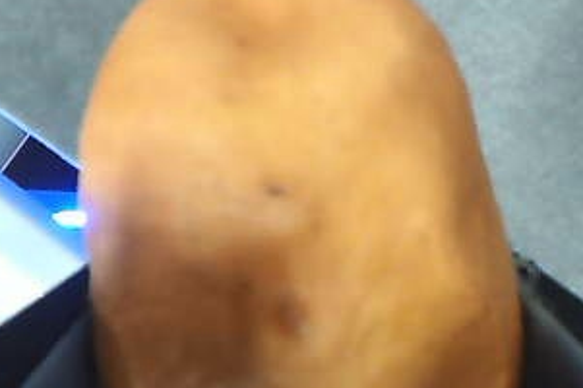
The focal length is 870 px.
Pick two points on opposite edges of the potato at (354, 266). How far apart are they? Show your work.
Actual size ≈ 5.1 cm
Opposite edges: (94, 293), (510, 251)
Size in the image = √((510 − 94)² + (293 − 251)²) = 418 px
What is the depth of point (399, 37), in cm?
10.3
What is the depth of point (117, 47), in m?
0.104
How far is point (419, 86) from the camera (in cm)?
10.1
